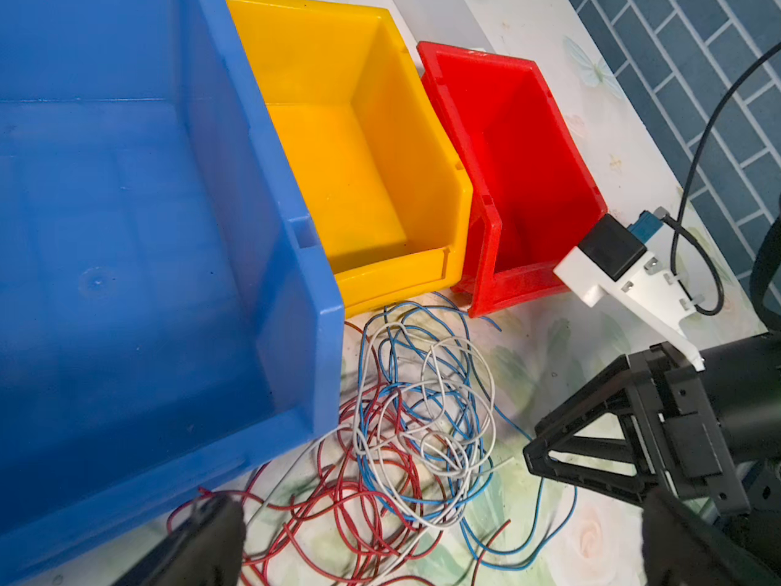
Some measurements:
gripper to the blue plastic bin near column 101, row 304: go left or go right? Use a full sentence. To line up with the blue plastic bin near column 101, row 304, the gripper must shift left.
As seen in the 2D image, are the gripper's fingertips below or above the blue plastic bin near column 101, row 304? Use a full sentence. In the 2D image, the gripper's fingertips are below the blue plastic bin near column 101, row 304.
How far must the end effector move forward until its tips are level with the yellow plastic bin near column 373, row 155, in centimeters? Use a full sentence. Along the tool axis, the yellow plastic bin near column 373, row 155 sits beyond the tool tip by 26.2 centimeters.
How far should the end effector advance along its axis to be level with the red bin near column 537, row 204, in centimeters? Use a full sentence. Only counting the approach direction, the red bin near column 537, row 204 is forward of the fingertip plane by 27.8 centimeters.
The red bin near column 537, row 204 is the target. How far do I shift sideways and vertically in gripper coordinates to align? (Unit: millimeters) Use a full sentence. The in-plane displacement from the gripper axis to the red bin near column 537, row 204 amounts to 84 millimeters to the right and 32 millimeters down.
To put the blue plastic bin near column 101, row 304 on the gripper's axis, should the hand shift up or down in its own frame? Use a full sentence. To aim directly at the blue plastic bin near column 101, row 304, the end effector must shift, in its own frame, down.
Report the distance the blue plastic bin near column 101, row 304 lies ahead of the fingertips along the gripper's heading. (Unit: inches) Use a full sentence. Ignoring sideways offset, the blue plastic bin near column 101, row 304 is ahead of the fingertips along the gripper's pointing direction by 4.6 inches.
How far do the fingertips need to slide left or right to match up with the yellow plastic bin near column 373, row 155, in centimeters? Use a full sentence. The side offset from the fingertips to the yellow plastic bin near column 373, row 155 works out to 5.2 centimeters to the left.
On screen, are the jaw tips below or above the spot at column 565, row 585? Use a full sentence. The jaw tips appear above the spot at column 565, row 585 in the picture.
